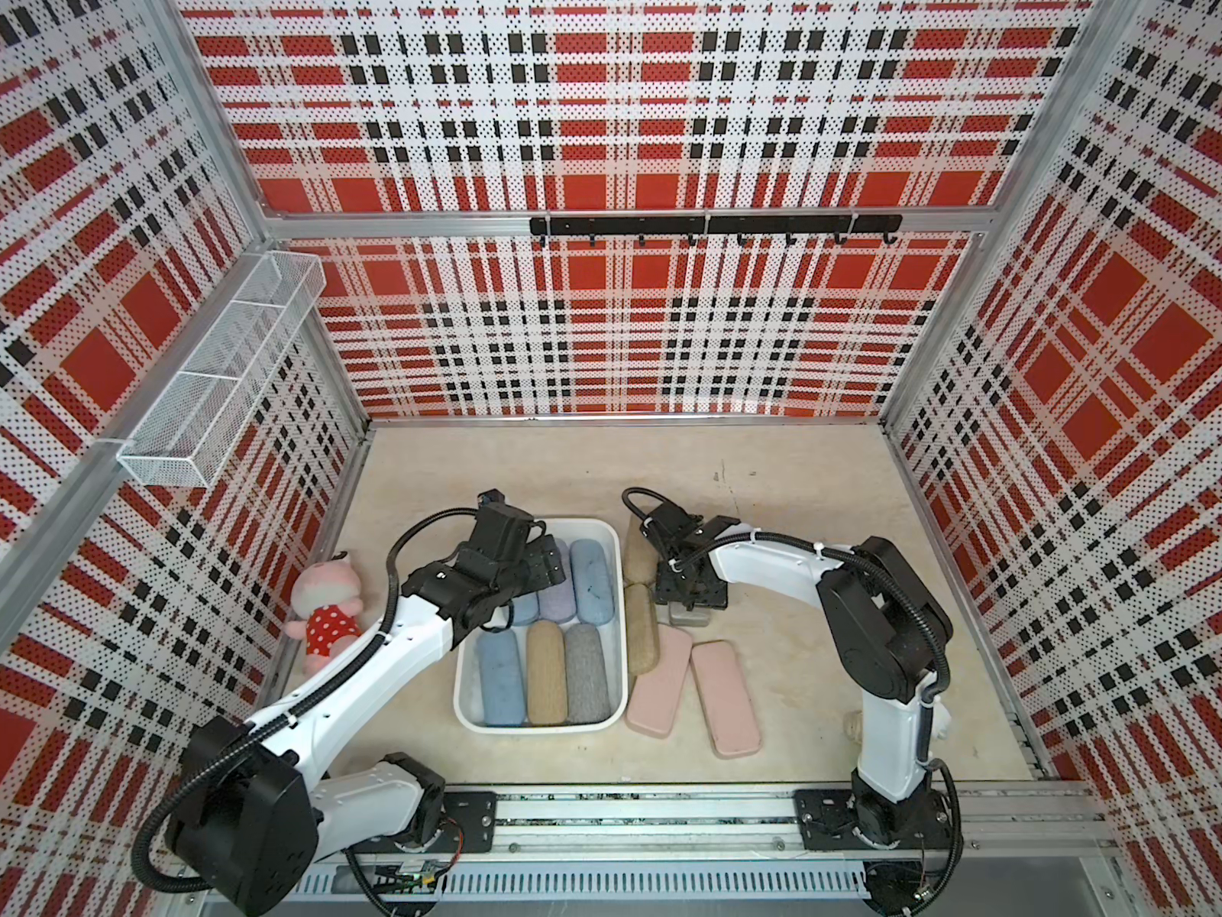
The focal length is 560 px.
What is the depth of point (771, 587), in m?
0.624
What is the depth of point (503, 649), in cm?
88.4
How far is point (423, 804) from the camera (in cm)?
64.7
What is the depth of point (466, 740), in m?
0.825
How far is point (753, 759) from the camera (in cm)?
80.1
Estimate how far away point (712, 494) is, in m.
1.112
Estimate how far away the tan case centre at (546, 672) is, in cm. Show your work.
True size ≈ 15.7 cm
Edges: (546, 619), (546, 725)
Size in pixels = 725 - 619 = 106 px
Depth = focal length × true size / size in pixels = 560 × 15.7 / 106 = 82.9 cm
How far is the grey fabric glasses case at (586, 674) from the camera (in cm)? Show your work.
True size ≈ 15.1 cm
Edges: (584, 623), (589, 724)
Size in pixels = √((589 - 584)² + (724 - 623)²) = 101 px
Depth = focal length × true size / size in pixels = 560 × 15.1 / 101 = 83.7 cm
